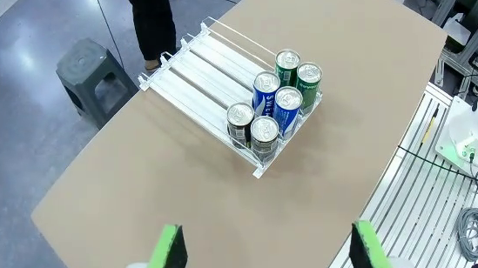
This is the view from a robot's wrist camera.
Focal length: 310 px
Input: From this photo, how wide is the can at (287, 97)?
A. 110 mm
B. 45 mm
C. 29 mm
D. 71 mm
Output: B.
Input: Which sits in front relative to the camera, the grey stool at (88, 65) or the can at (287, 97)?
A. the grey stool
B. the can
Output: B.
